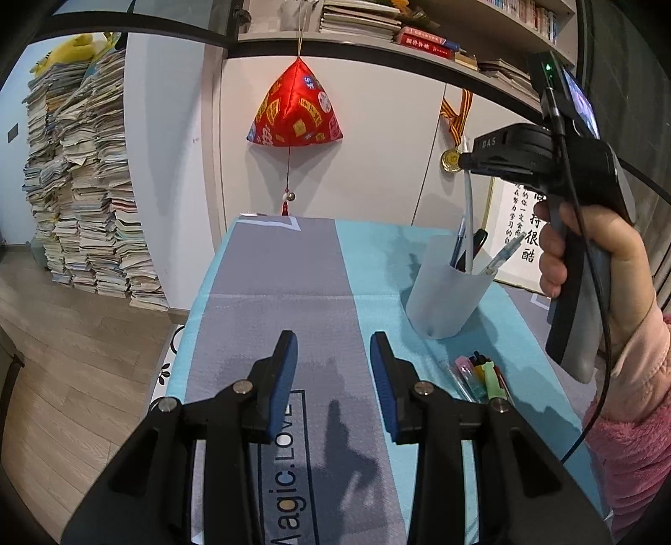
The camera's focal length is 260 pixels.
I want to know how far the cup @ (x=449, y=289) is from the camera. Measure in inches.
The camera is 8.7 inches from the cup @ (x=449, y=289).
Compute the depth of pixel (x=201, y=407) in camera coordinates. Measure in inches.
It's about 2.8 inches away.
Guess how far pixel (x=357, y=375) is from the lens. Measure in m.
It's 0.220 metres away.
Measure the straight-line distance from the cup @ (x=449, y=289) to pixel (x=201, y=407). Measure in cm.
Estimated: 21.5 centimetres.
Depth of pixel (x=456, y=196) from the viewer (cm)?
That's 64.5 centimetres.
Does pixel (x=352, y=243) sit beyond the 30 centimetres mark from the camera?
Yep.
